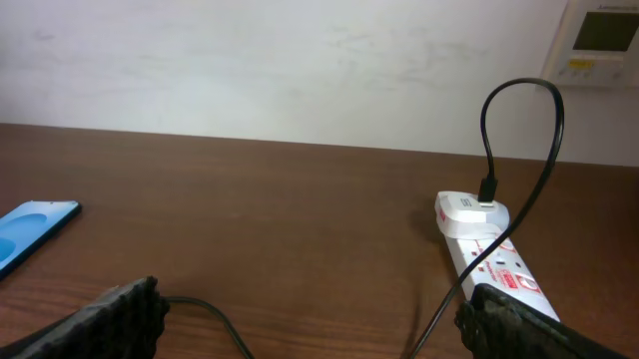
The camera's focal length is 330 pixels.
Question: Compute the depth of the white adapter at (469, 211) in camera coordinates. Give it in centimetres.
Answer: Measured from the camera, the white adapter at (469, 211) is 34 centimetres away.

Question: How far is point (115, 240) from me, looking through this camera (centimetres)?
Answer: The camera is separated from point (115, 240) by 37 centimetres.

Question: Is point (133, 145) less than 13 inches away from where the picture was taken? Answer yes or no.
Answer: No

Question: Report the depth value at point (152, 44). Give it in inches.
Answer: Seen from the camera, point (152, 44) lies at a depth of 22 inches.

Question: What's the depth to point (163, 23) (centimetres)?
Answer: Point (163, 23) has a depth from the camera of 55 centimetres.

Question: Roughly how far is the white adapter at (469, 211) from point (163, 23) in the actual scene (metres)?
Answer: The Euclidean distance from the white adapter at (469, 211) to point (163, 23) measures 0.56 metres.

